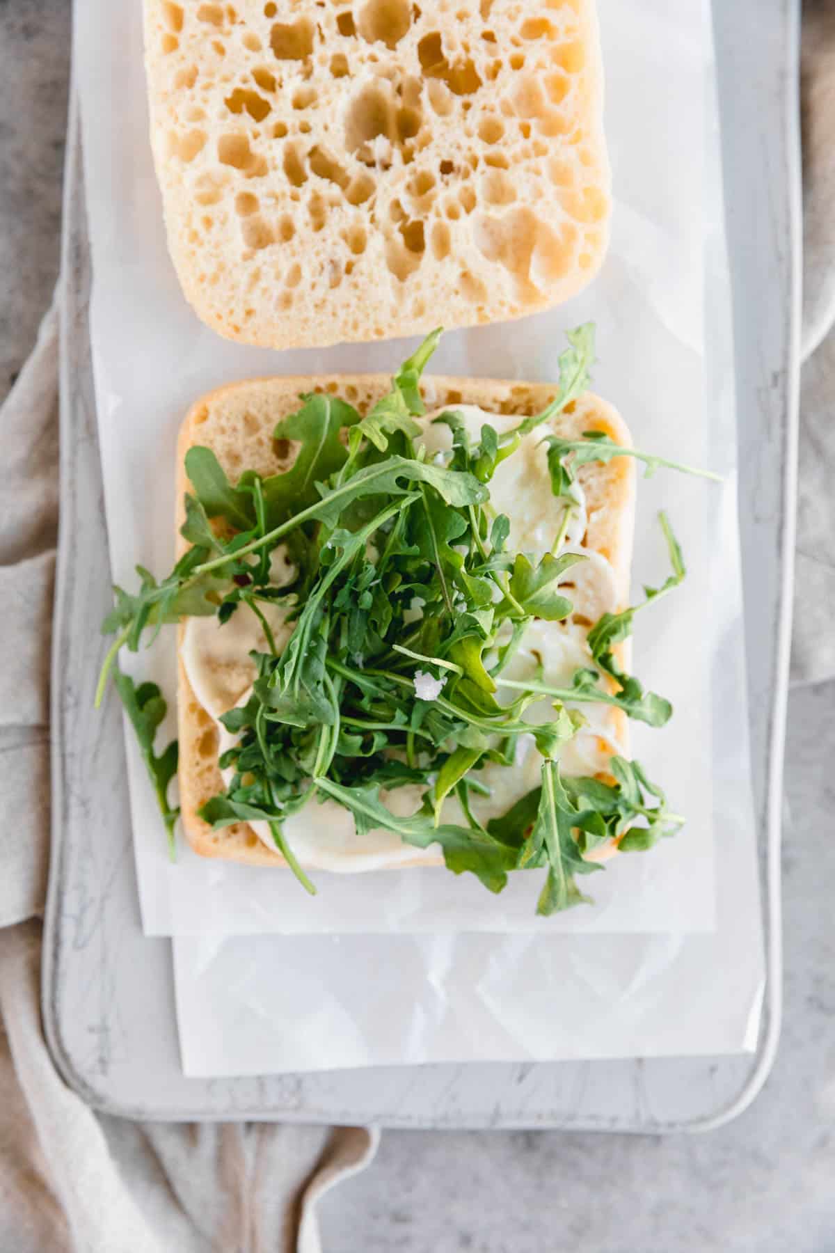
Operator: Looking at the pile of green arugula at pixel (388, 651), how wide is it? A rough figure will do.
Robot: 5in
